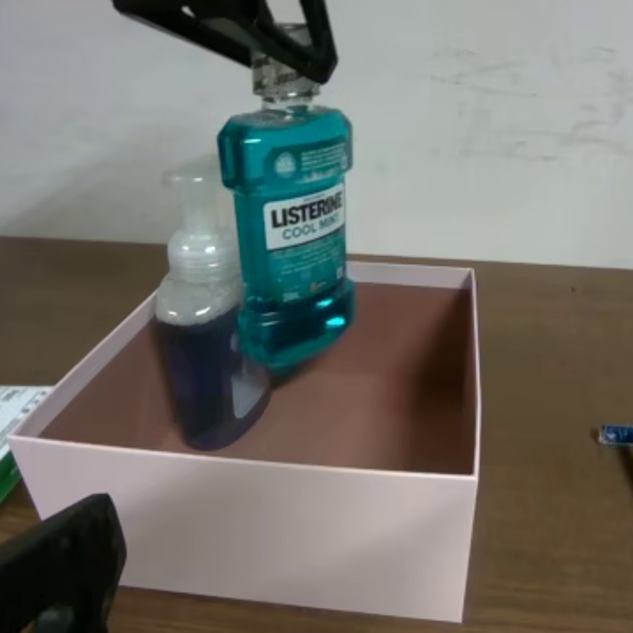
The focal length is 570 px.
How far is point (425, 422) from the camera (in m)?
0.385
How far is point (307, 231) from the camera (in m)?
0.291
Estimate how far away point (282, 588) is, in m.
0.257
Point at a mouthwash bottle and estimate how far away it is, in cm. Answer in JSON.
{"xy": [286, 141], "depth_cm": 26.5}
